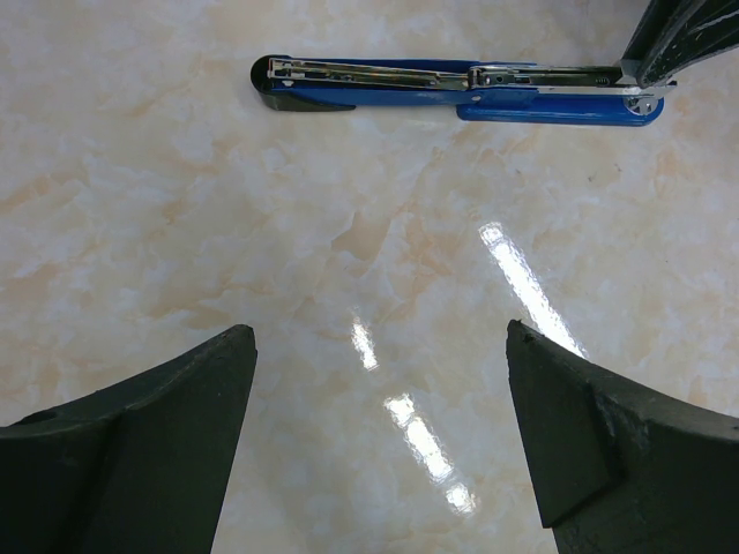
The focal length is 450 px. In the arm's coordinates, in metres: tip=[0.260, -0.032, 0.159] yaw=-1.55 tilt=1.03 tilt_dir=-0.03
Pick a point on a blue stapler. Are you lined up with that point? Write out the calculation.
Blue stapler: at (678, 34)
Where the gripper would land if lowered vertically: (364, 343)
Offset right in the image: about 0.175 m
Offset up in the image: about 0.170 m
Image right, in the arm's axes = (cos(yaw), sin(yaw)) = (cos(-1.55), sin(-1.55)) = (0.021, -1.000)
Image up, in the arm's axes = (-sin(yaw), cos(yaw)) = (1.000, 0.021)
Move = offset right * image right + offset up * image up = 0.175 * (0.021, -1.000) + 0.170 * (1.000, 0.021) = (0.174, -0.171) m
Goal = tip + move = (0.260, -0.032) + (0.174, -0.171) = (0.434, -0.203) m
Length of the move = sqrt(0.174^2 + (-0.171)^2) = 0.244 m
Lined up (within 0.02 m)? 0.244 >= 0.02, so no
